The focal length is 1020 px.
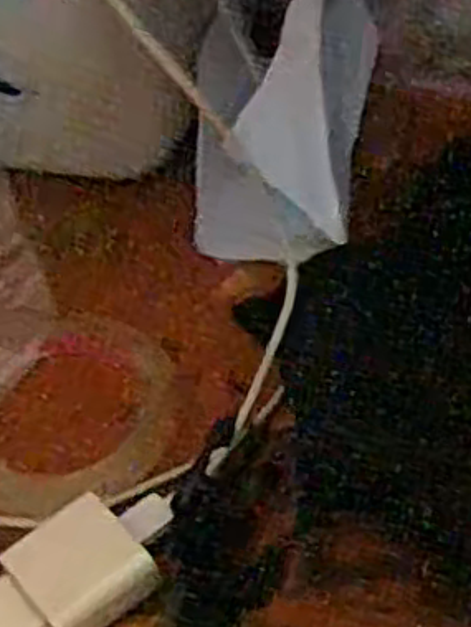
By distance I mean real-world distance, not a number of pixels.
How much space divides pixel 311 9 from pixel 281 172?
7.7 cm

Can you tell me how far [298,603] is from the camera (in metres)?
0.356

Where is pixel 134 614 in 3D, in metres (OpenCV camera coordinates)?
(-0.035, 0.106, 0.357)

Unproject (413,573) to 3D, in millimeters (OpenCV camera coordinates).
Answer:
(66, 96, 372)

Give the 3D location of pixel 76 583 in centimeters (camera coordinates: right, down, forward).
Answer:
(-5.5, 9.5, 35.9)

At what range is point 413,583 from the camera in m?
0.370

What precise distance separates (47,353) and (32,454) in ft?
0.139

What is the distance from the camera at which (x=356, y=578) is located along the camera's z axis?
36.5cm

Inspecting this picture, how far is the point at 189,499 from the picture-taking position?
1.217 feet

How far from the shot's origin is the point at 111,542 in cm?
36.5

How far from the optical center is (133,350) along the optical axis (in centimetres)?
45.4

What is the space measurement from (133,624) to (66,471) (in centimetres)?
8.5

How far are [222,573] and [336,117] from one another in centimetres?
22.7

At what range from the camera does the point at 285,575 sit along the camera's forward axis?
14.17 inches

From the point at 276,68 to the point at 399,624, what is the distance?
26.7 cm

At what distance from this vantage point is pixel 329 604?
357 mm

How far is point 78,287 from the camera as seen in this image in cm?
45.3

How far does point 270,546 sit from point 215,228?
0.576 ft
